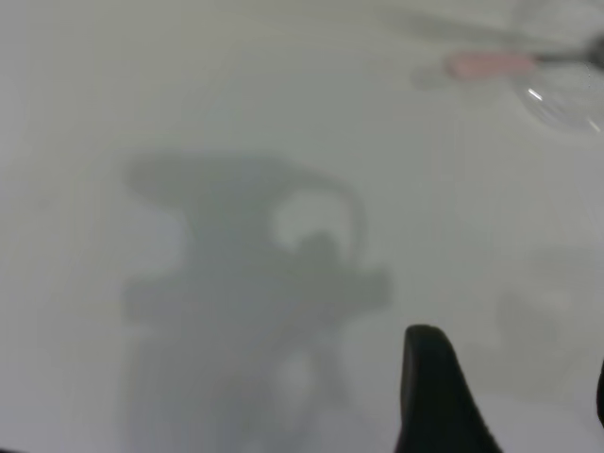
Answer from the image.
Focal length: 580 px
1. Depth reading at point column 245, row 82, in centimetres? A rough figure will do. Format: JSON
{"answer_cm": 35}
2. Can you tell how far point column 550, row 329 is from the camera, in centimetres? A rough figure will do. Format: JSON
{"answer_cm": 38}
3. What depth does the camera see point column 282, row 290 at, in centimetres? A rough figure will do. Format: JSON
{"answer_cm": 36}
